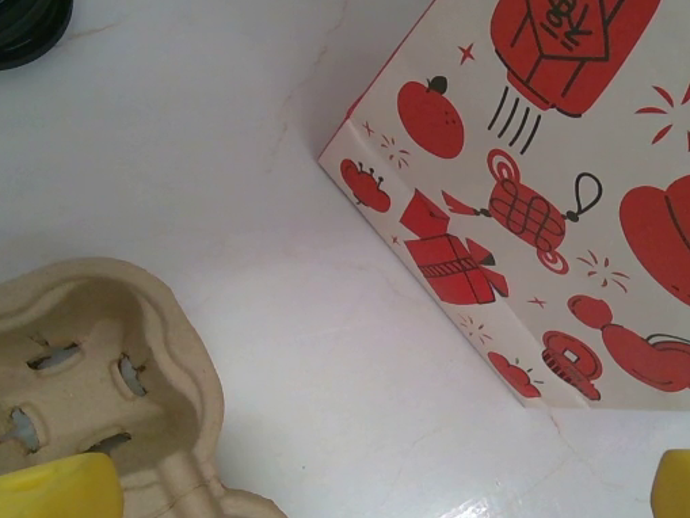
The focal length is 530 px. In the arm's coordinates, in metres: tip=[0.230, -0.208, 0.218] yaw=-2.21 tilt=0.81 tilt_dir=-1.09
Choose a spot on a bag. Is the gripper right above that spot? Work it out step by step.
Bag: at (593, 160)
Going straight down, the gripper lands at: (223, 445)
Gap right in the picture ≈ 0.089 m
Gap up in the picture ≈ 0.093 m
Picture right, in the arm's axes = (cos(yaw), sin(yaw)) = (cos(-2.21), sin(-2.21)) = (-0.597, -0.803)
Picture up, in the arm's axes = (-sin(yaw), cos(yaw)) = (0.803, -0.597)
Move = gap right × picture right + gap up × picture up = 0.089 × (-0.597, -0.803) + 0.093 × (0.803, -0.597) = (0.022, -0.127) m
New position = tip + move = (0.230, -0.208) + (0.022, -0.127) = (0.252, -0.335) m
Length of the move = √(0.022² + (-0.127)²) = 0.129 m
Lined up (within 0.02 m)? 0.129 ≥ 0.02, so no
